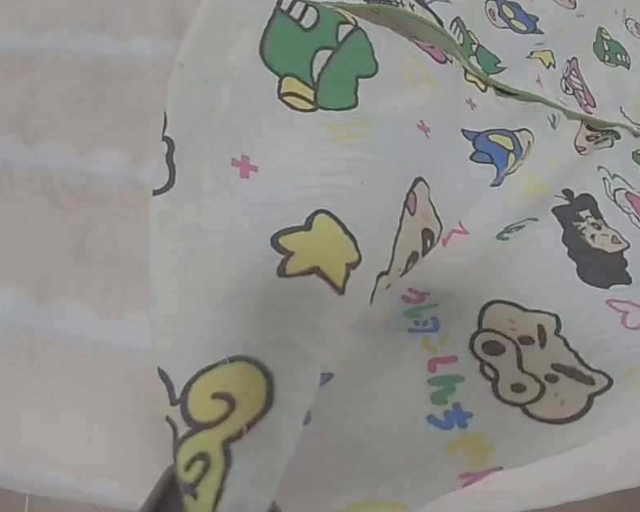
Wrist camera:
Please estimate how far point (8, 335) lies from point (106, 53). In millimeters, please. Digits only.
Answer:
162
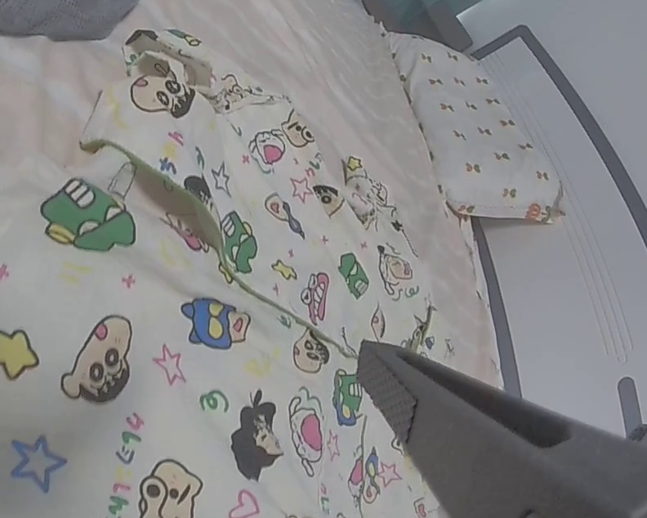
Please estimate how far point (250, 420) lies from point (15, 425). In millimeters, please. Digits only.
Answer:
158
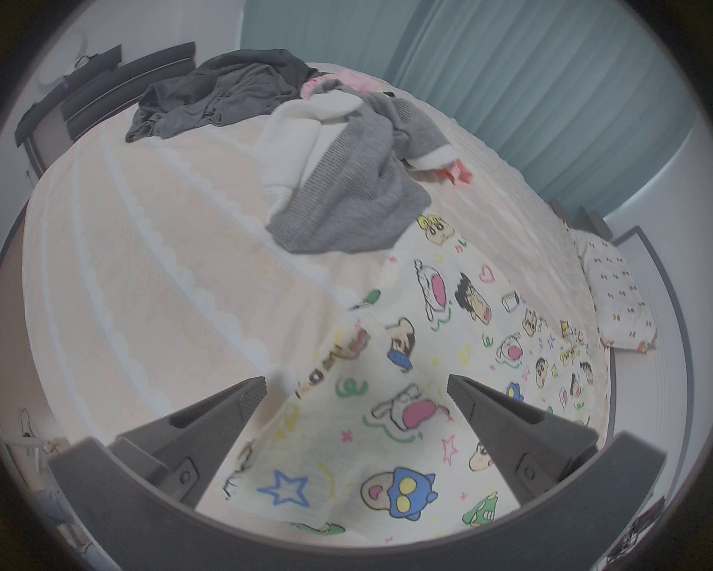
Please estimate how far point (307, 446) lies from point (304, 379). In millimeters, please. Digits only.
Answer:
43
